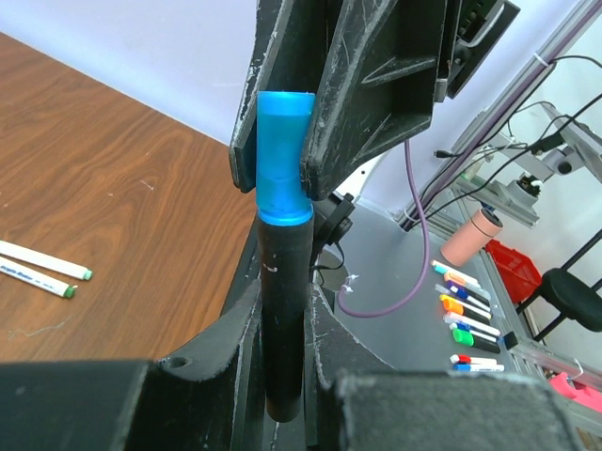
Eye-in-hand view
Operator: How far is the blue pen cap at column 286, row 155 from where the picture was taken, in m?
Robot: 0.10 m
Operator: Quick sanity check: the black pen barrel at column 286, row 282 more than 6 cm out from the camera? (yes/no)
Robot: yes
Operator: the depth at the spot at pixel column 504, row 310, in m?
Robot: 0.81 m
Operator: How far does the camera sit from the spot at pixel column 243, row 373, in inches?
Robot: 3 in
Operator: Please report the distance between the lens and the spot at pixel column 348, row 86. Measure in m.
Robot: 0.10 m
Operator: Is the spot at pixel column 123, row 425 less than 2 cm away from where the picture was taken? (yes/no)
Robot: no
